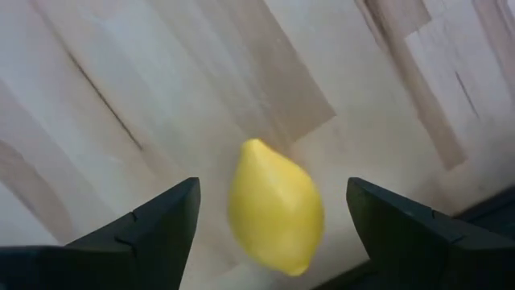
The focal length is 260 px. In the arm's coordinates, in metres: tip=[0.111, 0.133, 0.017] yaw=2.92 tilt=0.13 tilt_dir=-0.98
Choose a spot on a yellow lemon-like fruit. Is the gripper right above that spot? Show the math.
Yellow lemon-like fruit: at (276, 209)
Where the gripper would land: (281, 188)
Offset right in the image ~ -0.002 m
Offset up in the image ~ -0.008 m
Image right, in the arm's axes = (cos(yaw), sin(yaw)) = (cos(2.92), sin(2.92)) = (-0.976, 0.220)
Image up, in the arm's axes = (-sin(yaw), cos(yaw)) = (-0.220, -0.976)
Move = offset right * image right + offset up * image up = -0.002 * (-0.976, 0.220) + (-0.008) * (-0.220, -0.976) = (0.004, 0.007) m
Goal = tip + move = (0.111, 0.133) + (0.004, 0.007) = (0.115, 0.140) m
Distance to move = sqrt(0.004**2 + 0.007**2) = 0.008 m
Lined up (within 0.02 m)? 0.008 < 0.02, so yes
